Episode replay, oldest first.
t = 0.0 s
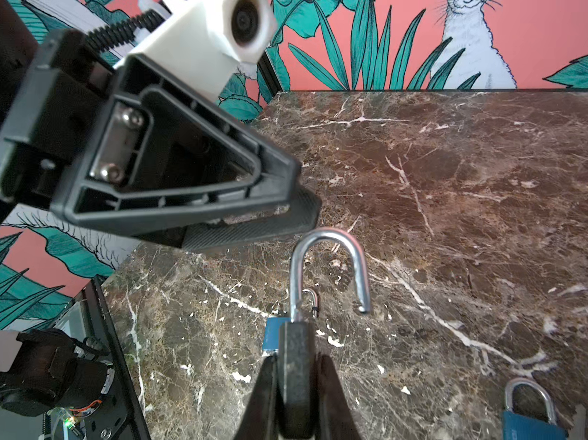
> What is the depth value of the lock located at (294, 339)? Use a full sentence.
The lock located at (294, 339) sits 2.9 in from the camera.
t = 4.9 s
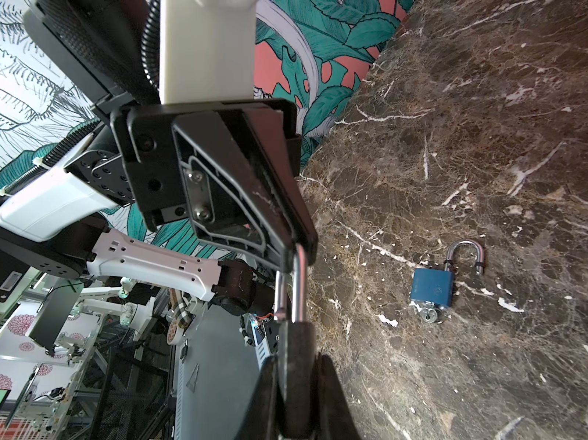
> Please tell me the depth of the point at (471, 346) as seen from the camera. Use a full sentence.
Measured from the camera, the point at (471, 346) is 10.1 in away.
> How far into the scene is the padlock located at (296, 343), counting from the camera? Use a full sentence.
The depth of the padlock located at (296, 343) is 2.9 in.
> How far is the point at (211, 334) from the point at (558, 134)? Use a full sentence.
Measured point to point, the point at (211, 334) and the point at (558, 134) are 31.4 in apart.
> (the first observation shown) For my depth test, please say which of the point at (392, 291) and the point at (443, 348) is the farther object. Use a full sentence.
Measured from the camera, the farther of the point at (392, 291) and the point at (443, 348) is the point at (392, 291).
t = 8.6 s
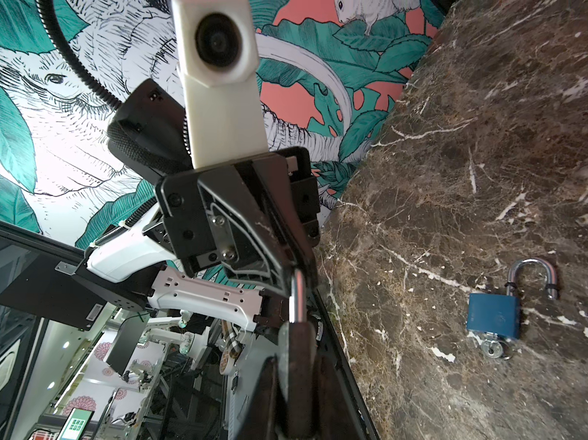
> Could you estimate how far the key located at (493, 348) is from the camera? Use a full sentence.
The estimated depth of the key located at (493, 348) from the camera is 9.8 in.
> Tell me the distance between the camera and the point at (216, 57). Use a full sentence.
The camera is separated from the point at (216, 57) by 4.7 in.
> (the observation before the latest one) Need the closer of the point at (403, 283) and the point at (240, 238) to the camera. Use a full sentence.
Between the point at (403, 283) and the point at (240, 238), the lens is nearest to the point at (240, 238).
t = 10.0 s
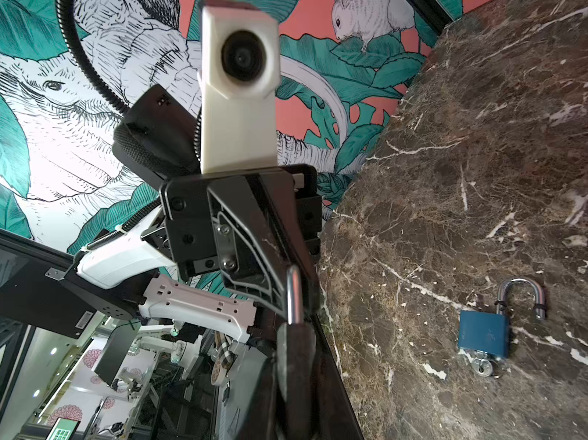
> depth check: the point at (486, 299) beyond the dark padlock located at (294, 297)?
Yes
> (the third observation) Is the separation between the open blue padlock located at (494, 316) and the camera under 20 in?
Yes
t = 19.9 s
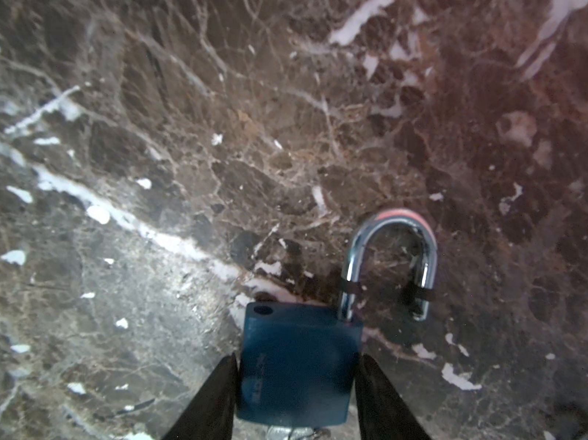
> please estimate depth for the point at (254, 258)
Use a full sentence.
Along the camera's viewing axis, the point at (254, 258) is 3.9 in out.
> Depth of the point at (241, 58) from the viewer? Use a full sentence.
From the lens, the point at (241, 58) is about 3.6 in away.
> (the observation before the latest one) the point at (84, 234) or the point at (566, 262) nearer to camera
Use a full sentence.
In the depth comparison of the point at (84, 234) and the point at (566, 262), the closer one is the point at (566, 262).
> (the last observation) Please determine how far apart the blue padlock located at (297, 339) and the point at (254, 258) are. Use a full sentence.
The segment joining the blue padlock located at (297, 339) and the point at (254, 258) has a length of 1.3 in.
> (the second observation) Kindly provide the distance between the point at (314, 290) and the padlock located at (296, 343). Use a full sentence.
A straight line from the point at (314, 290) to the padlock located at (296, 343) would be 16.1 in long.
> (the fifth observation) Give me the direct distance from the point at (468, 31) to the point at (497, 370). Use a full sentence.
The straight-line distance between the point at (468, 31) and the point at (497, 370) is 5.2 in.
